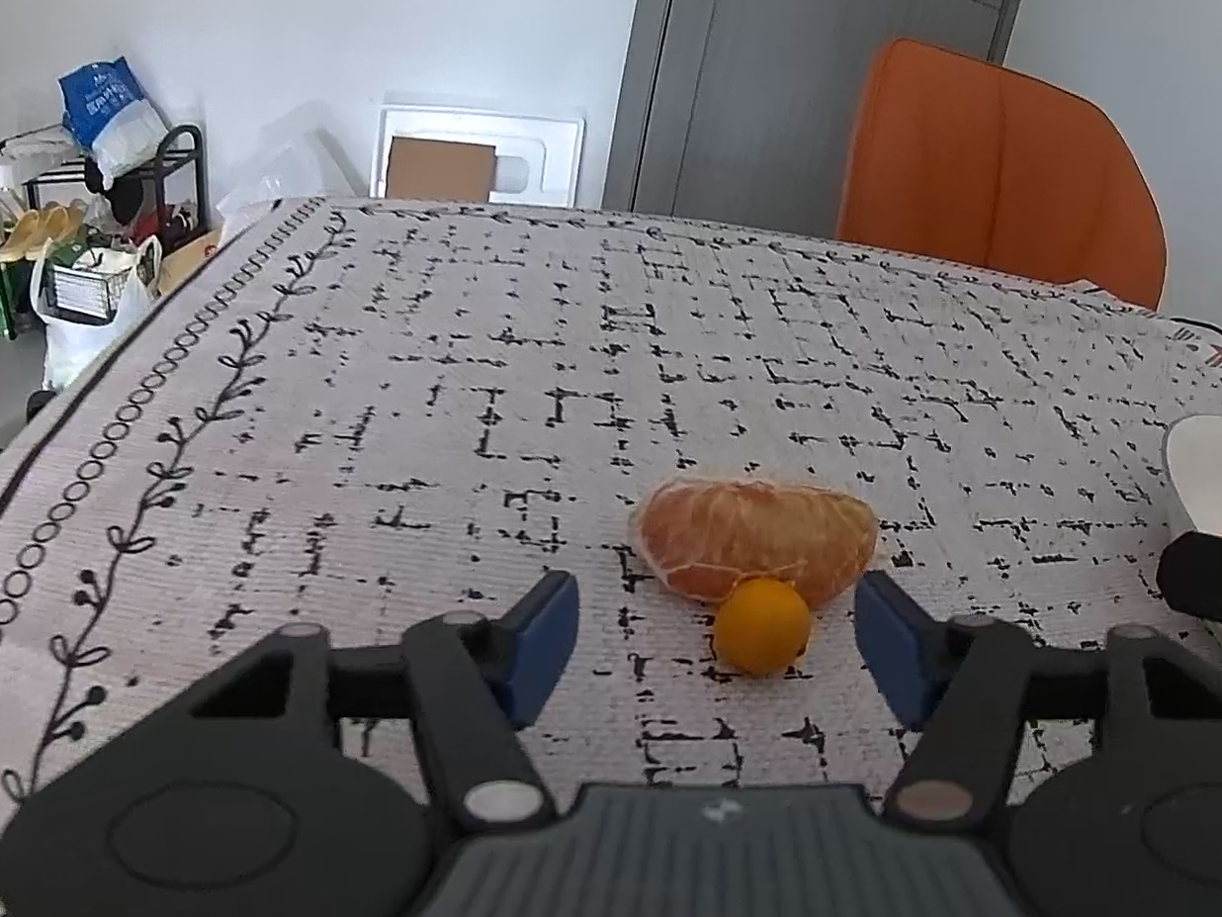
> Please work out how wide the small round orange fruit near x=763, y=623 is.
approx. 1 inch
